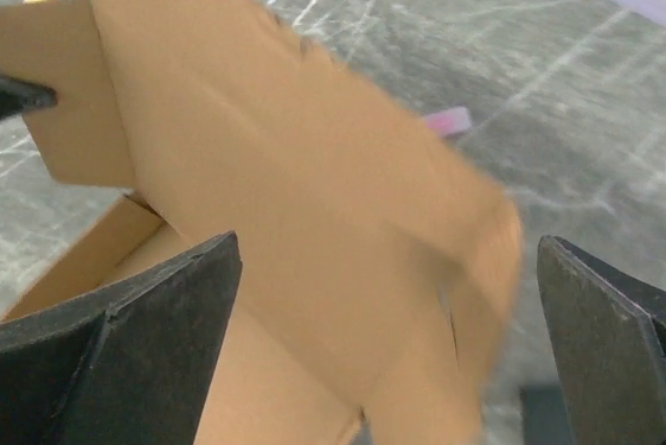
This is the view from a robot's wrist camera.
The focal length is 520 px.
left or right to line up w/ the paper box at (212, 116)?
It's left for the paper box at (212, 116).
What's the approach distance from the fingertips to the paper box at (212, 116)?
The paper box at (212, 116): 115 millimeters.
